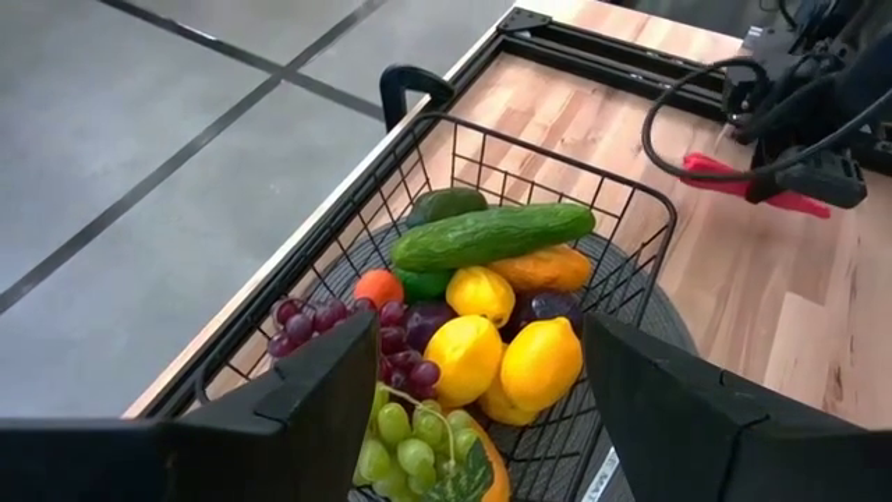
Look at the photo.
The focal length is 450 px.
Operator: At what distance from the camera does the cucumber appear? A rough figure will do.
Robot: 0.35 meters
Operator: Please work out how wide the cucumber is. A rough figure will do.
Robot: 0.04 meters
